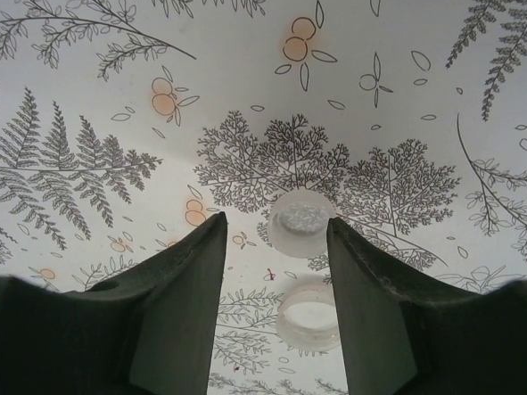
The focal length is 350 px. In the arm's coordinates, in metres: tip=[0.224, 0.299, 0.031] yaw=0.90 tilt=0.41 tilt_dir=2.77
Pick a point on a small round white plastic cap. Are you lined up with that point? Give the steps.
Small round white plastic cap: pixel (300, 216)
Spot straight below the gripper: (283, 198)
Gap right in the image: about 0.009 m
Gap up in the image: about -0.010 m
Image right, in the arm's axes = (cos(yaw), sin(yaw)) = (cos(0.90), sin(0.90)) = (0.622, 0.783)
Image up, in the arm's axes = (-sin(yaw), cos(yaw)) = (-0.783, 0.622)
Move = gap right * image right + gap up * image up = 0.009 * (0.622, 0.783) + (-0.010) * (-0.783, 0.622) = (0.013, 0.001) m
New position = tip + move = (0.224, 0.299) + (0.013, 0.001) = (0.237, 0.300) m
Length of the move = sqrt(0.013^2 + 0.001^2) = 0.013 m
Lined up (within 0.02 m)? 0.013 < 0.02, so yes
